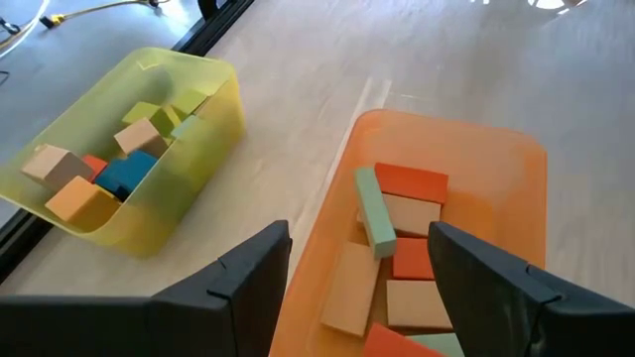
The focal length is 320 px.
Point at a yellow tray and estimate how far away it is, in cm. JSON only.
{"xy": [155, 73], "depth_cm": 33.8}
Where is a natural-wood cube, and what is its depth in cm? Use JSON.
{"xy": [54, 165], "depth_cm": 25.7}
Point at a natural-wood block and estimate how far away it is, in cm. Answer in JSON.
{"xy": [349, 298], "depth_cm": 21.5}
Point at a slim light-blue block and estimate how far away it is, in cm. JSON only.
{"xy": [380, 231], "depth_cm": 21.0}
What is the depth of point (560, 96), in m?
0.32
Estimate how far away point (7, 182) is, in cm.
25.3
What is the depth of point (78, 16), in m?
2.38
